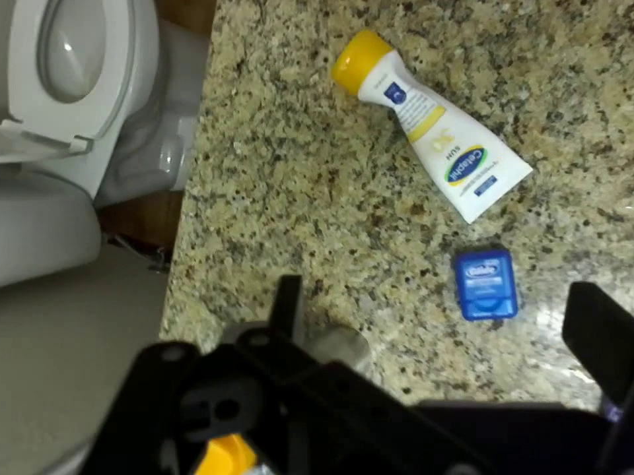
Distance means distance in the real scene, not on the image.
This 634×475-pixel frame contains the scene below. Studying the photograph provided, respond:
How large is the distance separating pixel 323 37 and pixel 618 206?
267 millimetres

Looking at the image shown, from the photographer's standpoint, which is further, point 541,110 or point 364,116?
point 364,116

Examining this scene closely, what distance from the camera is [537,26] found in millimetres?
343

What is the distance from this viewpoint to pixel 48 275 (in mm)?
1144

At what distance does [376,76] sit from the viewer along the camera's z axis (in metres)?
0.347

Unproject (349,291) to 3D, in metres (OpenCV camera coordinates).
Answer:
(0.028, 0.046, 0.415)

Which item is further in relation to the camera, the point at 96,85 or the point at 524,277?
the point at 96,85

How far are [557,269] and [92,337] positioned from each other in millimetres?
897

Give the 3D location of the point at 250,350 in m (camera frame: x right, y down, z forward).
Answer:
(-0.015, 0.026, 0.110)

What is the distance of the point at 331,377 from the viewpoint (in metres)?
0.094

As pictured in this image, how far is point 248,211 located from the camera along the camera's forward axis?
17.79 inches

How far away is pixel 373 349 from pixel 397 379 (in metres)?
0.032

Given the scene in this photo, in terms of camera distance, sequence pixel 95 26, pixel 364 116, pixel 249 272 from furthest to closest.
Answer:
pixel 95 26, pixel 249 272, pixel 364 116

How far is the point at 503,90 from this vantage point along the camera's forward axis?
1.167 feet

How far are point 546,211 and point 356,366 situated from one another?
0.612 feet

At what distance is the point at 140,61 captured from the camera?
1.067 m

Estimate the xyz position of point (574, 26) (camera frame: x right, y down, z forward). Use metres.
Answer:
(0.183, -0.150, 0.334)

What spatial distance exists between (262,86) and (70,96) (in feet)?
3.088

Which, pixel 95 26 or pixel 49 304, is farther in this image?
pixel 95 26

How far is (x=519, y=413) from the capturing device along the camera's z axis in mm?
92

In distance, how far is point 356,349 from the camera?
389 millimetres

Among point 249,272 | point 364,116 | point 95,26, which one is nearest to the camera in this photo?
point 364,116

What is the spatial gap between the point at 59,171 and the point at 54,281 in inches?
10.22
